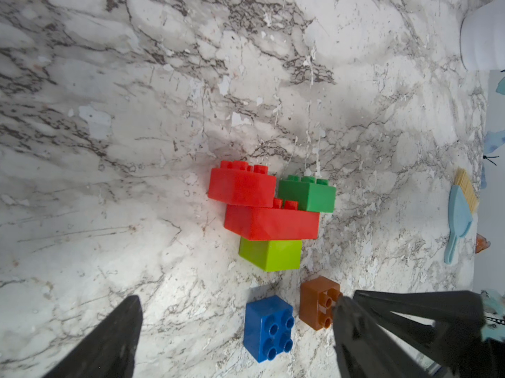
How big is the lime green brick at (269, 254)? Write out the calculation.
Real span ~ 4.3 cm
Edge pixels: (239, 253), (300, 256)
Apparent span = sqrt((300 - 239)**2 + (256 - 253)**2) = 61 px
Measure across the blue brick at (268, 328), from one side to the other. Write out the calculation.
Real span ~ 3.5 cm
Edge pixels: (244, 327), (290, 330)
Apparent span = sqrt((290 - 244)**2 + (330 - 327)**2) = 46 px
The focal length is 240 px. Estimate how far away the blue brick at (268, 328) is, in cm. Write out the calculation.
Depth = focal length * real span / apparent span = 240 * 3.5 / 46 = 18.3 cm
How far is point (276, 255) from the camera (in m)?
0.152
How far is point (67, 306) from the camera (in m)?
0.120
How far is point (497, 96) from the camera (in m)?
0.559
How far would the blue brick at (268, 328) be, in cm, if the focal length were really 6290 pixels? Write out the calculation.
Depth = focal length * real span / apparent span = 6290 * 3.5 / 46 = 478.6 cm
